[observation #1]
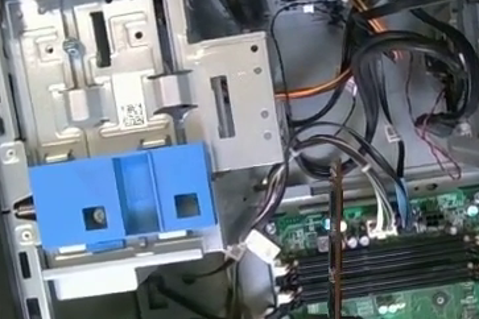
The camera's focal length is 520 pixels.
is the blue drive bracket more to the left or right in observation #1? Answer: left
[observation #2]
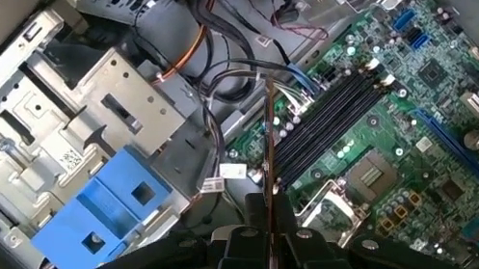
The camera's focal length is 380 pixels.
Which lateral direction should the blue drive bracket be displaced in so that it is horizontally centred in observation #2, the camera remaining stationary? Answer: right
